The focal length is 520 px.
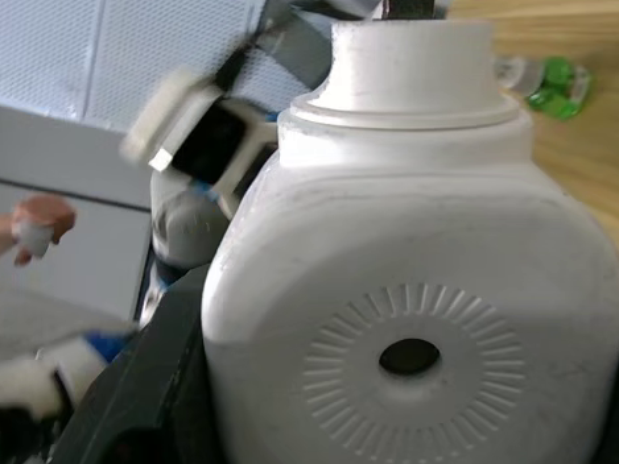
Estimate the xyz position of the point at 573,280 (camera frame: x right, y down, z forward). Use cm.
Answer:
(3.3, 0.6, 6.1)

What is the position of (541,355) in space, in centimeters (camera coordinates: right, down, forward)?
(3.0, 1.6, 6.5)

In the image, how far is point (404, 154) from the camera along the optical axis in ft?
0.206

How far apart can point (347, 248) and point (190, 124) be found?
19.4 cm

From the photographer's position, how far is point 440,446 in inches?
2.84

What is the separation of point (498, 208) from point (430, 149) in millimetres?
11

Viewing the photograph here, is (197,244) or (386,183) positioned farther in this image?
(197,244)

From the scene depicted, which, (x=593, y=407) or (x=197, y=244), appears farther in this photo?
(x=197, y=244)

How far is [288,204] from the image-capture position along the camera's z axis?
6.3 cm

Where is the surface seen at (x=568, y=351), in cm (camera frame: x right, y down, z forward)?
(3.3, 1.5, 6.4)

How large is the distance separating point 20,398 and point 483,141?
338mm

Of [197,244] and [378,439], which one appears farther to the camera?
[197,244]

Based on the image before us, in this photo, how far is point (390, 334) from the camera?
6.7cm

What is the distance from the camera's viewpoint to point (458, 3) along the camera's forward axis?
1.870 feet

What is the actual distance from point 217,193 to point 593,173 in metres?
0.246

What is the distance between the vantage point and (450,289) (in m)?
0.063

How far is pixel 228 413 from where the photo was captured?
0.071 m

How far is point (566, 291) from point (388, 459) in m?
0.034

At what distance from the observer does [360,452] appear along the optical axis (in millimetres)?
73

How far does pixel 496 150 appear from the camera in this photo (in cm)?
6.4
